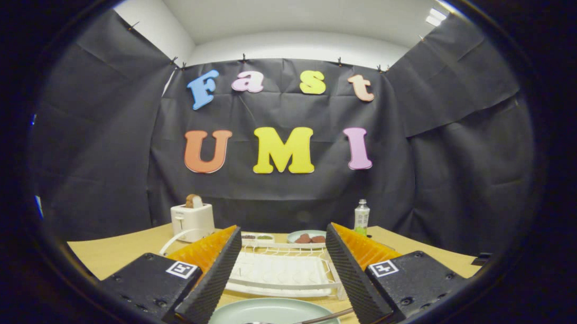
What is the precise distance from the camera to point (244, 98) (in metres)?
1.041

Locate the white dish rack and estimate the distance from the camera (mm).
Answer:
(282,274), 355 mm

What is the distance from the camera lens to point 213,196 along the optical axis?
0.908m

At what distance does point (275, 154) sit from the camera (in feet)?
3.277

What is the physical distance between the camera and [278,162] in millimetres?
991

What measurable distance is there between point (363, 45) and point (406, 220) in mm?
1914

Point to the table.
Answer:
(110, 253)

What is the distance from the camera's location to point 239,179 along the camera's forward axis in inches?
37.26

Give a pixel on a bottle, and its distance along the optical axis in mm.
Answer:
(361, 218), 583 mm

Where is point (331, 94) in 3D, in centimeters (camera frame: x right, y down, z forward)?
(31.5, -56.2, 111.5)

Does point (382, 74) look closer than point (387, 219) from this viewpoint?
No

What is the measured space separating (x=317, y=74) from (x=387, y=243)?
130.3cm

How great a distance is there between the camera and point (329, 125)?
1060mm

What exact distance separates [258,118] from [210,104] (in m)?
0.366

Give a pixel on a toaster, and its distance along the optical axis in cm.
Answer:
(192,219), 51.3 cm

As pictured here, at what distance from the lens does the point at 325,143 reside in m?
1.028

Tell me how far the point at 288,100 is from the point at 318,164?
1.741 ft

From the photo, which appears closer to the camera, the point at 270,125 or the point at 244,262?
the point at 244,262

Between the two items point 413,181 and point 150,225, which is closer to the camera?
point 150,225

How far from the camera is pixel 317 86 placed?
3.646 ft

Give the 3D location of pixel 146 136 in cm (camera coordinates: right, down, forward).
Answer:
(-90.9, -18.1, 78.8)
